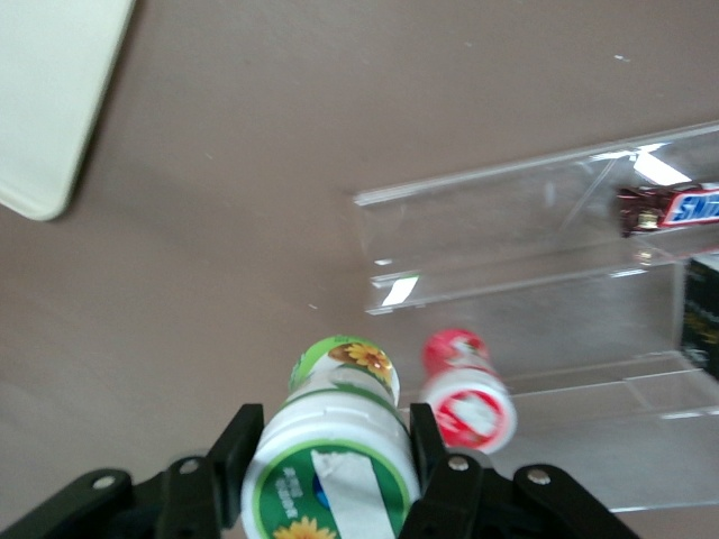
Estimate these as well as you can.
Going straight from point <308, 116> to the green gum at <333, 445> covers 328 millimetres.
Looking through the camera, the green gum at <333, 445> is about 119 millimetres away.
The depth of point <319, 121> is 386 millimetres.
Point <58, 410> is farther from the camera than point <308, 116> by 121 millimetres.
In this image, the depth of point <467, 286> is roughly 417 millimetres.
The distance from the camera to point <607, 284> is 403 millimetres.
